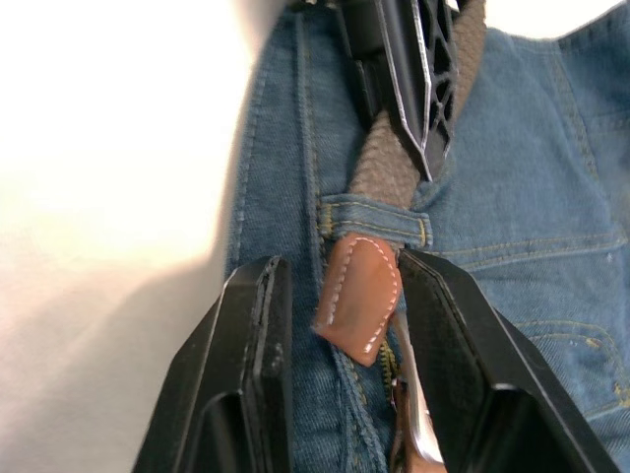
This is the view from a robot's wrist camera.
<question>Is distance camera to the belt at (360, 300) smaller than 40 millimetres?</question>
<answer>nope</answer>
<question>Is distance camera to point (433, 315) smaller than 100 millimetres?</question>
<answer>yep</answer>
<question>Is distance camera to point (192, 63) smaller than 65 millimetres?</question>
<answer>nope</answer>
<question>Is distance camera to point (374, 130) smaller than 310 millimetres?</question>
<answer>yep</answer>
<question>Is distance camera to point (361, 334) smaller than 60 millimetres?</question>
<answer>nope</answer>
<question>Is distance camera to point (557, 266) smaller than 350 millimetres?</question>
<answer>yep</answer>
